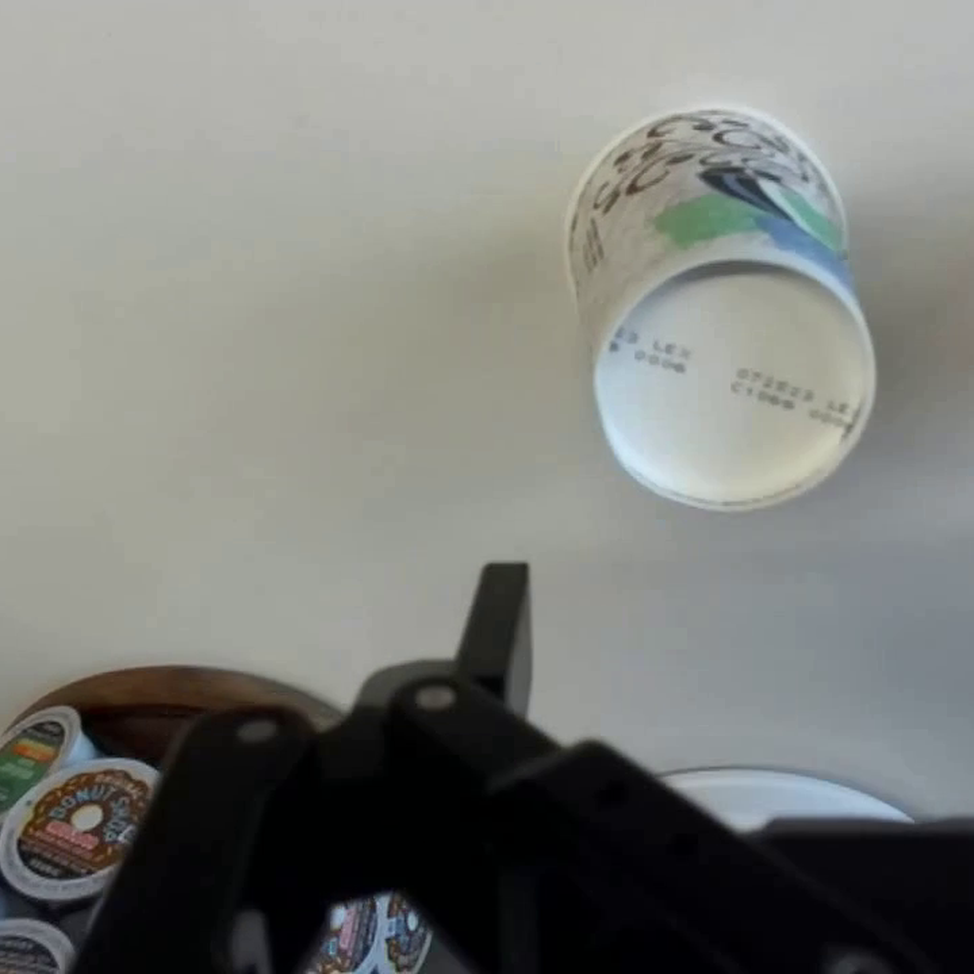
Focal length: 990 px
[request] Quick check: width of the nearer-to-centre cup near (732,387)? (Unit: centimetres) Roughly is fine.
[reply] Approximately 6 cm
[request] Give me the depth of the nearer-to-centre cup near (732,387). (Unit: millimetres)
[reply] Approximately 211 mm
